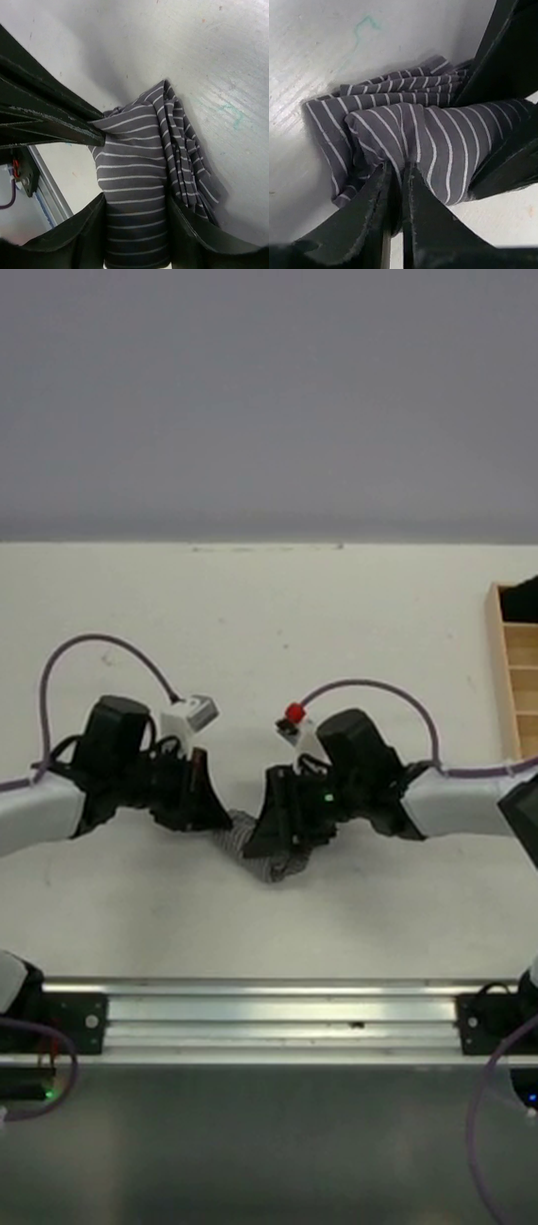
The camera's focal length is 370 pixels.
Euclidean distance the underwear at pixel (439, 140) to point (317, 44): 6.8 centimeters.
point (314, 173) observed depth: 16.7 centimeters.
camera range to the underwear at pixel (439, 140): 15.5 centimeters.
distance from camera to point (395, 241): 7.7 centimeters.
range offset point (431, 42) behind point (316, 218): 2.6 centimeters.
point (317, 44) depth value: 16.1 centimeters.
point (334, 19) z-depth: 16.4 centimeters.
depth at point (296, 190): 16.4 centimeters.
